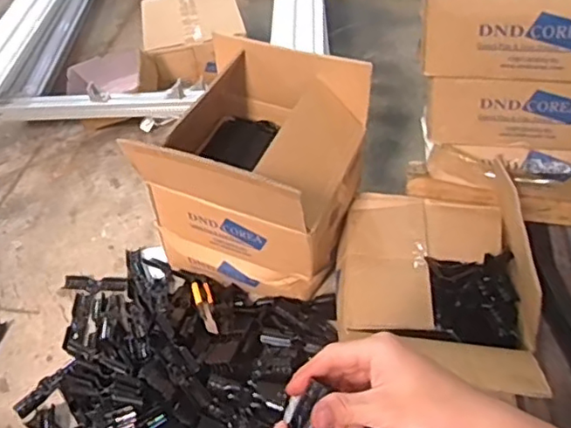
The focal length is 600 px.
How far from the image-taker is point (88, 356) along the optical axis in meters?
1.013

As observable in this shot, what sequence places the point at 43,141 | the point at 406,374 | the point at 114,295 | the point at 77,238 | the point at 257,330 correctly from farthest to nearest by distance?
the point at 43,141, the point at 77,238, the point at 114,295, the point at 257,330, the point at 406,374

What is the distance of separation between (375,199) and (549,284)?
0.341m

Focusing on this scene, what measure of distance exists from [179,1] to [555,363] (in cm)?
134.7

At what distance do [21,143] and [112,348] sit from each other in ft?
2.435

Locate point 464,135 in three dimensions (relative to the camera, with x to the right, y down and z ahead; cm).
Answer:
(30.1, -13.2, 103.0)

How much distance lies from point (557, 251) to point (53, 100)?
114.9 cm

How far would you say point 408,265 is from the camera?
3.389ft

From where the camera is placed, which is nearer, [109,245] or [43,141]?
[109,245]

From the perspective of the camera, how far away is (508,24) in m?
0.855

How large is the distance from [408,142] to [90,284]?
0.812m

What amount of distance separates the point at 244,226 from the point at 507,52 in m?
0.478

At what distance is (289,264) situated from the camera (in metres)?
1.029

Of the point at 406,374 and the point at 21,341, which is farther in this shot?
the point at 21,341

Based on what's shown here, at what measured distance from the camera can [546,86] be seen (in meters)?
0.920

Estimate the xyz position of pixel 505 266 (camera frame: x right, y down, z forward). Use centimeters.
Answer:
(36.8, 8.9, 103.3)

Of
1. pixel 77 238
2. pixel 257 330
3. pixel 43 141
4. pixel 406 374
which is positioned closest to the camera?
pixel 406 374

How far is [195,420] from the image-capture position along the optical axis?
959 millimetres

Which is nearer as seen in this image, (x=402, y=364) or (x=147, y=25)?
(x=402, y=364)

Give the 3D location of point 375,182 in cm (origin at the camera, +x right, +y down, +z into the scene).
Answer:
(20.7, -7.3, 139.6)

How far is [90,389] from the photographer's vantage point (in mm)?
982

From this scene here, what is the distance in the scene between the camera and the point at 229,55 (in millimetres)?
1102

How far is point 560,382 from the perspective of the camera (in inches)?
40.73
